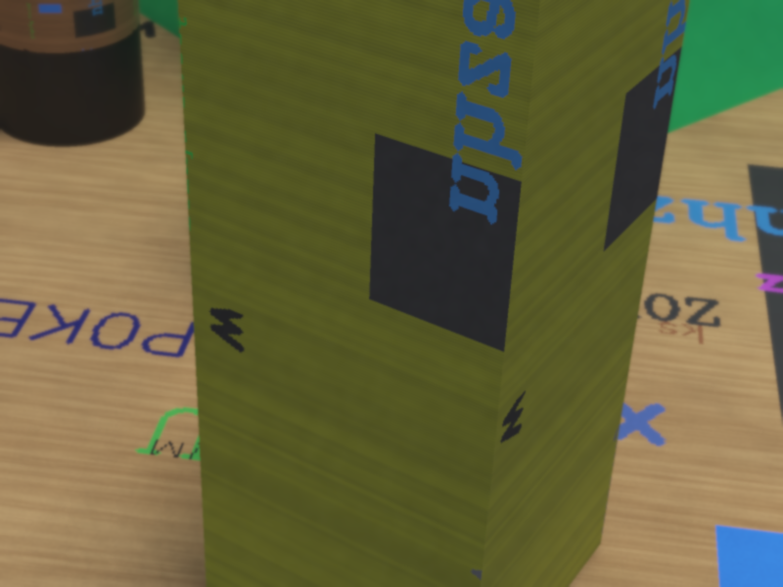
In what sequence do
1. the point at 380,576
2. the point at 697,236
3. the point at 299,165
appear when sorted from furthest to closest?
1. the point at 697,236
2. the point at 380,576
3. the point at 299,165

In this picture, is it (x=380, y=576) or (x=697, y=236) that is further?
(x=697, y=236)

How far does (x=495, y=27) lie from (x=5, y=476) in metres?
0.223

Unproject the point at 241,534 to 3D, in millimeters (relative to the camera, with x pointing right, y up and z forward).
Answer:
(-36, -58, 345)

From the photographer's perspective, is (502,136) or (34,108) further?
(34,108)

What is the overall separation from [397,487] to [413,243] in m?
0.062

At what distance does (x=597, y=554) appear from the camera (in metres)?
0.381

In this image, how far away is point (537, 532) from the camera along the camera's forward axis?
0.330m

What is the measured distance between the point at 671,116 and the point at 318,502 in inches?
12.37

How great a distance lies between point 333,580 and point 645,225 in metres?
0.110

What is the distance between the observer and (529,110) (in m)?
0.243

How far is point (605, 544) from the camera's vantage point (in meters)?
0.384

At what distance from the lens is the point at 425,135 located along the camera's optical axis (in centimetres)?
25.8

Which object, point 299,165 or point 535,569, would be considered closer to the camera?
point 299,165

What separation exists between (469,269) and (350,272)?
0.093ft

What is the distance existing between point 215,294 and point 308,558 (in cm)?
6.9

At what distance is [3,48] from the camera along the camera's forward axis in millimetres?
540

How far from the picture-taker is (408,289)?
27.7 centimetres

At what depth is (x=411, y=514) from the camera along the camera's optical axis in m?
0.308

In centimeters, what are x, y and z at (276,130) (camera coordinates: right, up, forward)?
(-2.2, 3.2, 27.7)

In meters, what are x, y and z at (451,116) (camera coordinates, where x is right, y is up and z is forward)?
(0.011, 0.031, 0.253)

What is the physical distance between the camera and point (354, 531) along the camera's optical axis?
1.053 feet

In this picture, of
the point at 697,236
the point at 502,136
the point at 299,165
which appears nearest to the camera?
the point at 502,136
